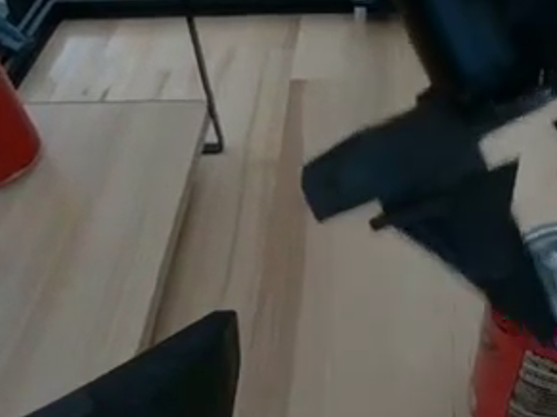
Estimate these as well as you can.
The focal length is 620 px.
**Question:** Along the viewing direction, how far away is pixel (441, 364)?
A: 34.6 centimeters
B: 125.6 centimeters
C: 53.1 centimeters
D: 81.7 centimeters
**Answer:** A

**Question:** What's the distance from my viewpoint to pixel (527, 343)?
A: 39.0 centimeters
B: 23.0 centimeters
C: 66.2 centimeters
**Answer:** B

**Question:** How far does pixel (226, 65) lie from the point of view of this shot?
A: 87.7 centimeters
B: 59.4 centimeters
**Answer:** B

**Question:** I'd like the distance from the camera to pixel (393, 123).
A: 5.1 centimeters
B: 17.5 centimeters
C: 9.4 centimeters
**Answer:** B

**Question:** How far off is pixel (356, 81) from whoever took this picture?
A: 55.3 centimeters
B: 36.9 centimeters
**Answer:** A

